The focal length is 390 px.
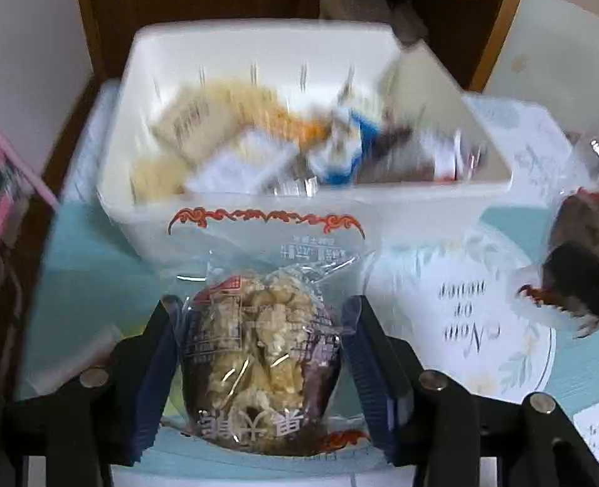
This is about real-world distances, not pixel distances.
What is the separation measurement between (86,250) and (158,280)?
0.072m

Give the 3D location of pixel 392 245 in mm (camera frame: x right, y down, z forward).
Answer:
(80, 3, 325)

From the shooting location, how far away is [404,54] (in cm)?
40.5

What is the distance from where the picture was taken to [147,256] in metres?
0.272

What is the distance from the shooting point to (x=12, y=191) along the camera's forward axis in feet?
1.517

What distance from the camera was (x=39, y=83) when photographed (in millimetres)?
934

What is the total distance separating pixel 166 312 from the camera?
10.9 centimetres

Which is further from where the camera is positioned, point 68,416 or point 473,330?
point 473,330

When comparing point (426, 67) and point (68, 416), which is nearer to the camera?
point (68, 416)

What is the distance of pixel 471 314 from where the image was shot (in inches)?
11.96

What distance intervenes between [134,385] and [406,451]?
6.1cm

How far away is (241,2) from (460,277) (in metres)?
1.316

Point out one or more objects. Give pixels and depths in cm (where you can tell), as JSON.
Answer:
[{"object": "white bin", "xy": [418, 216], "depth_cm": 28.5}, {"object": "clear-wrapped walnut snack pack", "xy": [261, 342]}]

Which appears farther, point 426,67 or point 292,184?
point 426,67

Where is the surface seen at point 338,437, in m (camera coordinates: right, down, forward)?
(0.012, 0.055, 0.099)

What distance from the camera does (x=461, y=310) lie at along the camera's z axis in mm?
305

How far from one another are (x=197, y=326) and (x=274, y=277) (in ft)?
0.084

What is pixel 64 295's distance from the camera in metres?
0.267
